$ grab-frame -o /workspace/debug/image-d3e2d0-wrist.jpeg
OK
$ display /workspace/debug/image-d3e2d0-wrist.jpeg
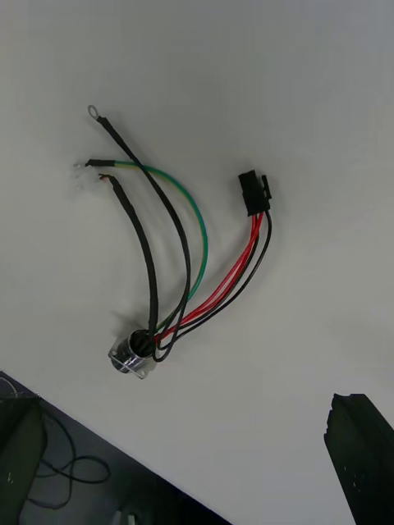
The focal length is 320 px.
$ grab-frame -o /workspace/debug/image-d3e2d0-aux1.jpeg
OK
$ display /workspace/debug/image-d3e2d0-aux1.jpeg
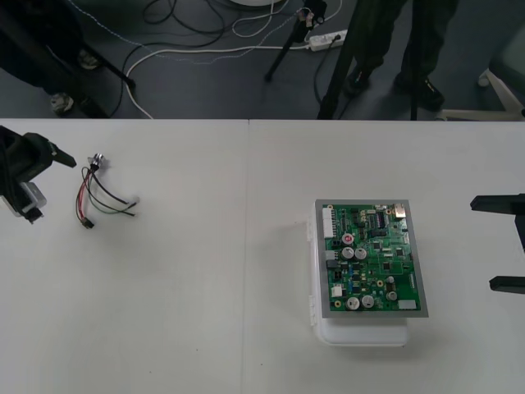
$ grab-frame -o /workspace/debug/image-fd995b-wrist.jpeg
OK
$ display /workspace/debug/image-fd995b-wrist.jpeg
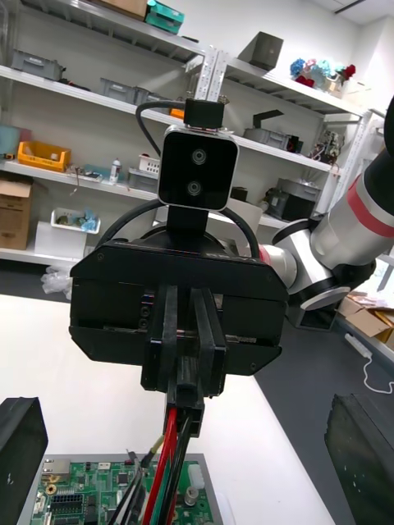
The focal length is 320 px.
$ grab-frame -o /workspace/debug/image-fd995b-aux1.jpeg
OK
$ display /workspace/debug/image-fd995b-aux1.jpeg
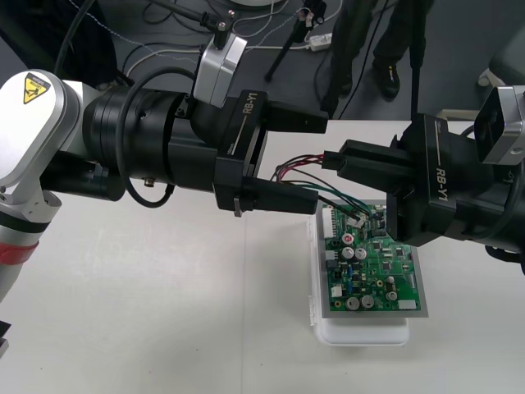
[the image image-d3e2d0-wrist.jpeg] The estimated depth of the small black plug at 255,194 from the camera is 0.183m.
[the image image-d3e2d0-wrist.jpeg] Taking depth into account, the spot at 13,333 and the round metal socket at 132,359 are 0.112m apart.
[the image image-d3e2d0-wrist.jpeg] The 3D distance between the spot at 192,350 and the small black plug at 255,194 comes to 0.119m.
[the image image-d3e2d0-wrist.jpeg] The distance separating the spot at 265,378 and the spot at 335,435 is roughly 0.133m.
